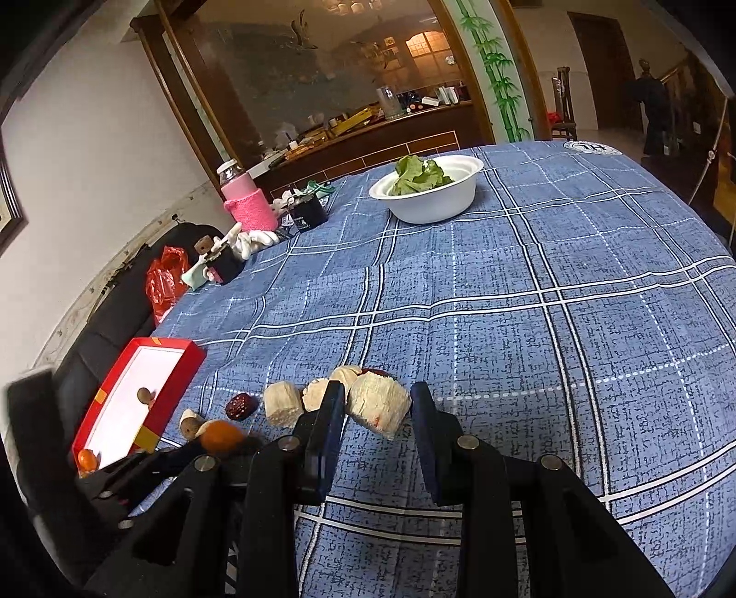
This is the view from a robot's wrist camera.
I want to know how far the spot at pixel x=336, y=82 is from the camera.
=> 101.5 centimetres.
How far back from the lens is the spot at pixel x=382, y=135?
=> 99.5 centimetres.
the spot at pixel x=404, y=358 further from lens than the spot at pixel x=486, y=392
Reply YES or NO.
=> YES.
Depth reading at the spot at pixel x=347, y=82?
=> 100.2 centimetres.
From where this photo was taken, how far away is the spot at pixel x=257, y=380?
=> 23.4 centimetres.
How far into the scene is the spot at pixel x=382, y=303, counting from the camera?
=> 25.4 centimetres.
Tell me the distance between the spot at pixel x=336, y=82 and the spot at pixel x=347, y=82.
=> 6.1 centimetres.
